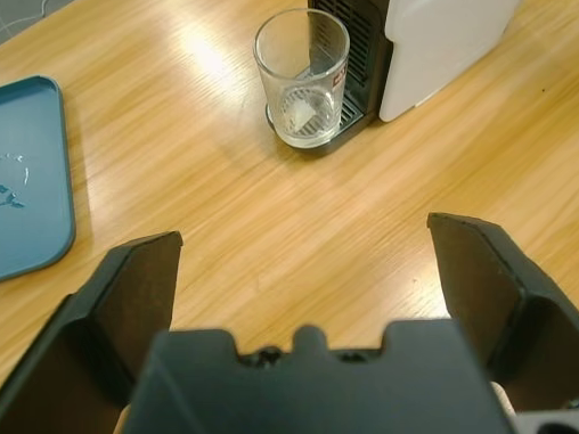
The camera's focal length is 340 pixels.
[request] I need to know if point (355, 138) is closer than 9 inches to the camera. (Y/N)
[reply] N.
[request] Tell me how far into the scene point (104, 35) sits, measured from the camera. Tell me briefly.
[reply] The z-distance from the camera to point (104, 35) is 45.4 centimeters.
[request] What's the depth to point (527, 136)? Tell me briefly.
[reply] Relative to the camera, point (527, 136) sits at a depth of 34.8 centimeters.
